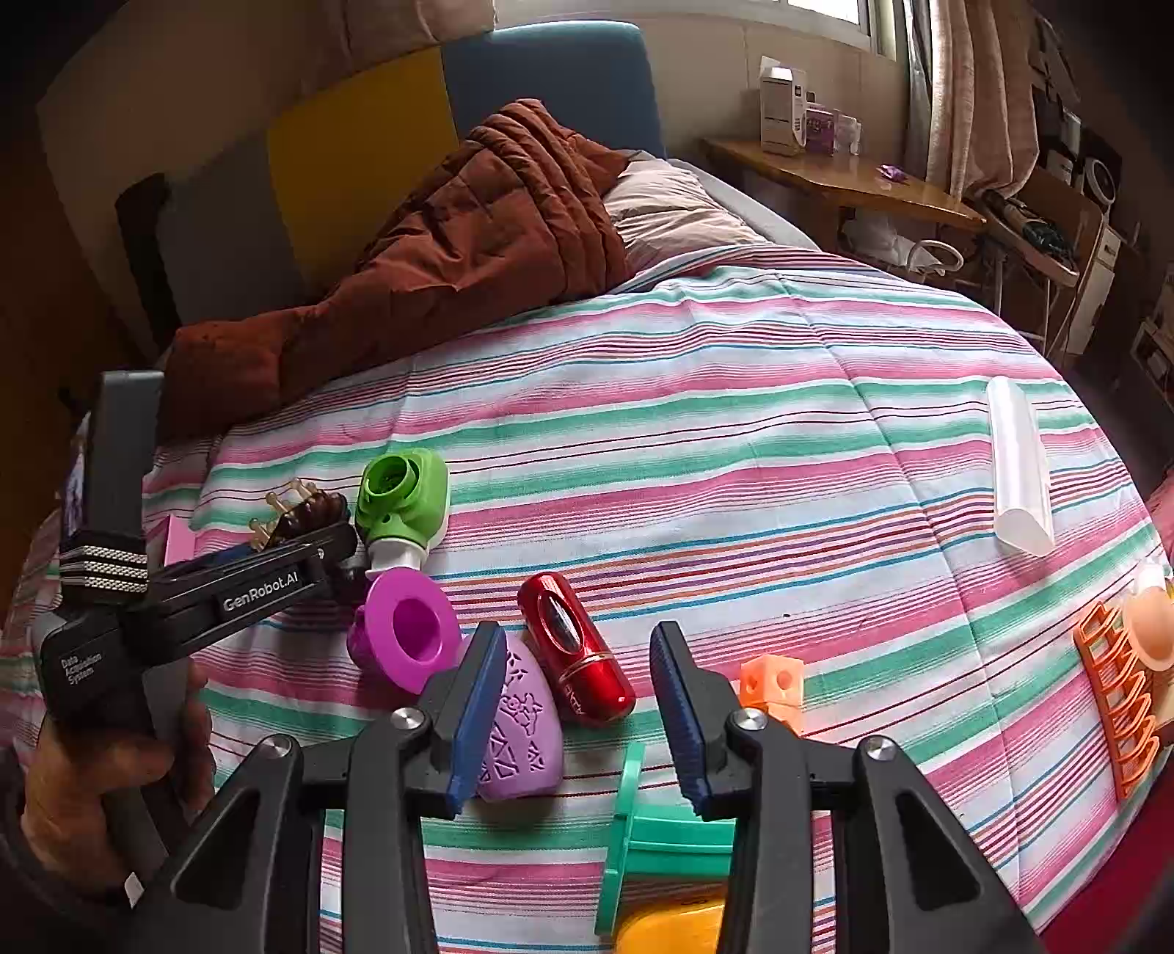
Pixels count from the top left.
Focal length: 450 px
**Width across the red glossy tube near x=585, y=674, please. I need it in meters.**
0.027 m

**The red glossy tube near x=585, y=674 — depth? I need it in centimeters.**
16.7 cm

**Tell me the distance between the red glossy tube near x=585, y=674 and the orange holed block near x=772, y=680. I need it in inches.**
2.9 in

